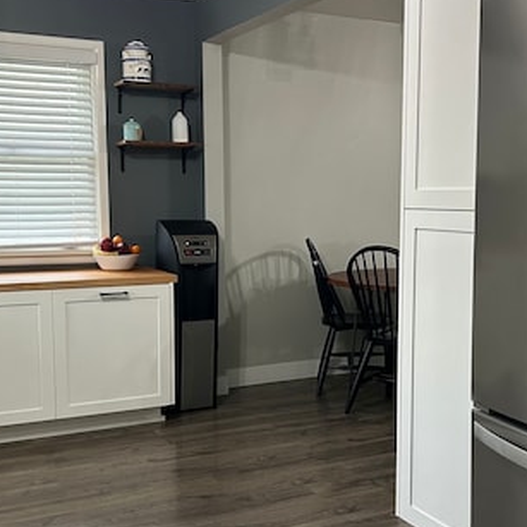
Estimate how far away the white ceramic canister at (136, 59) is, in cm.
472.7
